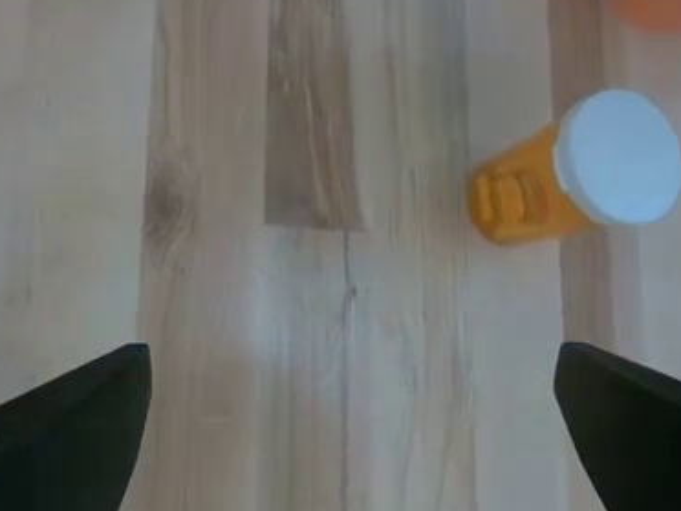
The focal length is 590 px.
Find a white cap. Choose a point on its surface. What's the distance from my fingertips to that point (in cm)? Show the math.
Where the fingertips would meet: at (356, 363), depth ≈ 10.9 cm
White cap: at (616, 152), depth ≈ 18.8 cm
Forward = object depth − fingertip depth = 18.8 − 10.9 = 7.9 cm
Right of the fingertips ≈ 9.1 cm
Down from the fingertips ≈ -5.4 cm
Distance = √(forward² + right² + down²) = √(7.9² + 9.1² + (-5.4)²) = 13.2 cm
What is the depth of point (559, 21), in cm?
27.5
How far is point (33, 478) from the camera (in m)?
0.069
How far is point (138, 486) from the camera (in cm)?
19.9
